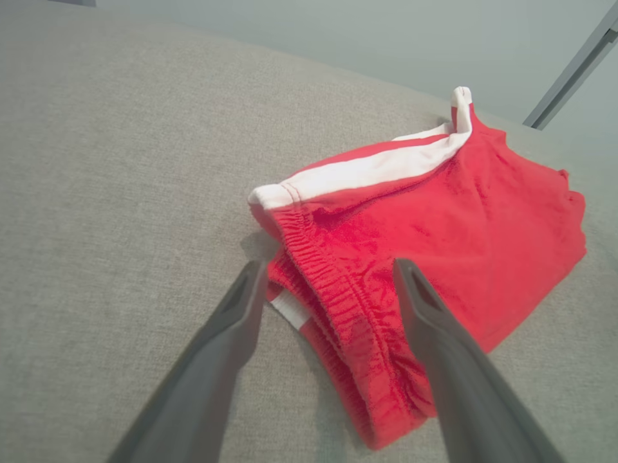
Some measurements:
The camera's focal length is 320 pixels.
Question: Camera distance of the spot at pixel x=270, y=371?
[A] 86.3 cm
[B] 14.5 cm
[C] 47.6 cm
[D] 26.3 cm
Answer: B

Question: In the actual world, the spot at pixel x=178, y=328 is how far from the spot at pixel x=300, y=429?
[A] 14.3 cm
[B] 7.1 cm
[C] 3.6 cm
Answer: B

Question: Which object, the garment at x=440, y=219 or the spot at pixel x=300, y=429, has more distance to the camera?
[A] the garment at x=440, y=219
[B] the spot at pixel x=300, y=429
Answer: A

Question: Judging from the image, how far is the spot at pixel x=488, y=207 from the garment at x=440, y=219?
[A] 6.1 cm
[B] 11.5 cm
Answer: A

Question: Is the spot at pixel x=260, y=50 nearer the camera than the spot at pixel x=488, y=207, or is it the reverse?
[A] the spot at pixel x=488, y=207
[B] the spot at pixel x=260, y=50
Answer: A

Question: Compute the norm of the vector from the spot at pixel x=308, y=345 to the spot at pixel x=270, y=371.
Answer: 2.1 cm

